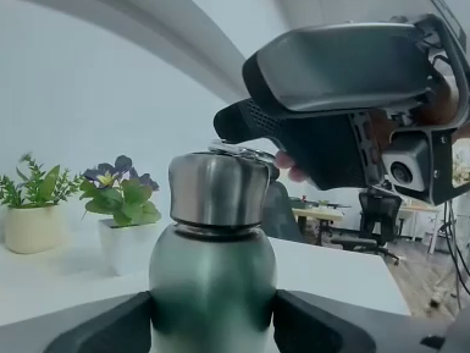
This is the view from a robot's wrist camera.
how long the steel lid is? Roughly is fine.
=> 4 centimetres.
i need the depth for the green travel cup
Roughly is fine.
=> 7 centimetres.
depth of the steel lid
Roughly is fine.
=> 7 centimetres.
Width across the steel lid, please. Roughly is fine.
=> 3 centimetres.
